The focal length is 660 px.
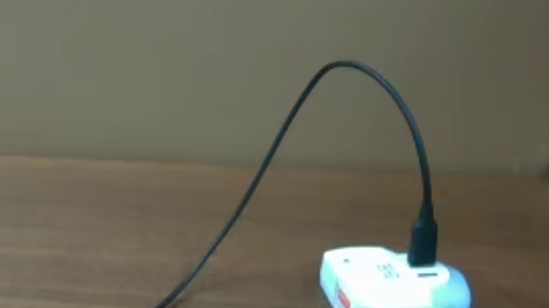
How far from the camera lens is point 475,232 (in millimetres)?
553

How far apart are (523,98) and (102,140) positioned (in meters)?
0.402

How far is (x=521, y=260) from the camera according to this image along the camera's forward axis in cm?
51.8

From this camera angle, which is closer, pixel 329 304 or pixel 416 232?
pixel 416 232

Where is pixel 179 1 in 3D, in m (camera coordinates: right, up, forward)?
(-0.087, 0.137, 0.590)

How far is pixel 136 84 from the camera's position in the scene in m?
0.616

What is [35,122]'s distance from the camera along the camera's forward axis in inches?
24.49

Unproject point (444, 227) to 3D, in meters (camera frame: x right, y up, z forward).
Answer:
(0.135, -0.061, 0.556)

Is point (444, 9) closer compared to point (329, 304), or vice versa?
point (329, 304)

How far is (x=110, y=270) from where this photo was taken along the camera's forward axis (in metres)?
0.454

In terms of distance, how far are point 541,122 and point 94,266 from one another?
0.446 meters

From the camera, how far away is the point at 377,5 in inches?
23.91

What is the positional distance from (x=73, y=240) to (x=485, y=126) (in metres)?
0.403

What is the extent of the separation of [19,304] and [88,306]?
45 millimetres

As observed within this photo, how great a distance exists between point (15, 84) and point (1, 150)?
0.240 feet

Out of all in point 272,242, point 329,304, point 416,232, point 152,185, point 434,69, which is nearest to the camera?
point 416,232

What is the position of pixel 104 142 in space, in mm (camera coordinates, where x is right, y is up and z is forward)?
(-169, 11, 636)

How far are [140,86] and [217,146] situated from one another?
96 mm

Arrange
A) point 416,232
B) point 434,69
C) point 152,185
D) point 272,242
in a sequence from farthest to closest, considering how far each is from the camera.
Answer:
point 434,69 > point 152,185 > point 272,242 > point 416,232

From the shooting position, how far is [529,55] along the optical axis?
63.7cm

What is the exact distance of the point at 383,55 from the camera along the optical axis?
2.055 ft

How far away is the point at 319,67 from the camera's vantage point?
2.057 ft

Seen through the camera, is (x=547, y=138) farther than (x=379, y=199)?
Yes
